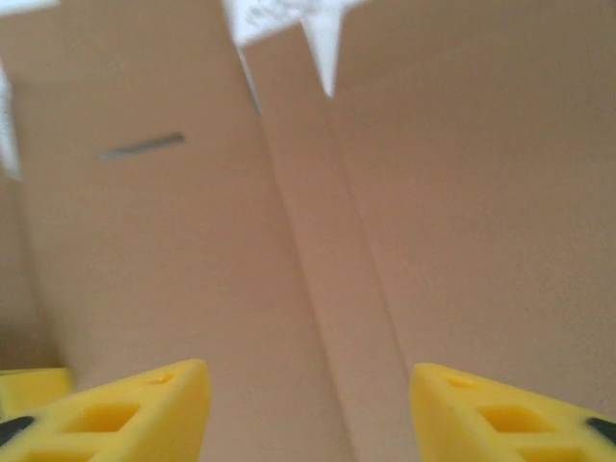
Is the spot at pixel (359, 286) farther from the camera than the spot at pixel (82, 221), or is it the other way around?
spot at pixel (82, 221)
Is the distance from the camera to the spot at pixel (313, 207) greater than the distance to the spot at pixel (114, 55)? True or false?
false
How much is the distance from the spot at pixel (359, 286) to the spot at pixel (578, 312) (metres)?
0.120
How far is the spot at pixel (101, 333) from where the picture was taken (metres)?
0.291
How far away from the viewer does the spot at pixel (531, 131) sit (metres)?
0.213
